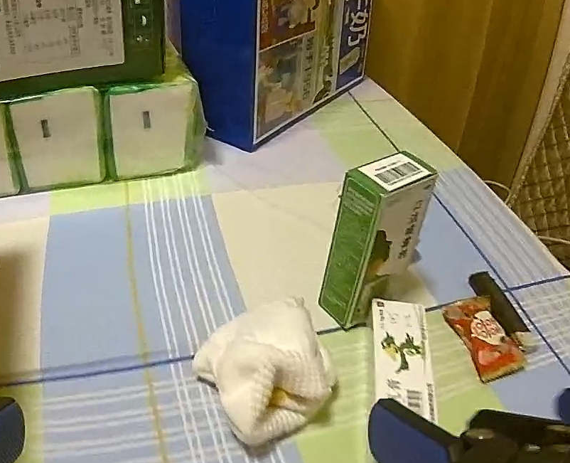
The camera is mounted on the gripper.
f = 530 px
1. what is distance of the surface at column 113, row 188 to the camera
~478 mm.
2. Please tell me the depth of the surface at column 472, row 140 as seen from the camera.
~980 mm.
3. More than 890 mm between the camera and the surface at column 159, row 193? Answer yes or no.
No.
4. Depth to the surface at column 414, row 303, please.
~402 mm.
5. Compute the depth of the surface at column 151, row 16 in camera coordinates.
~410 mm.
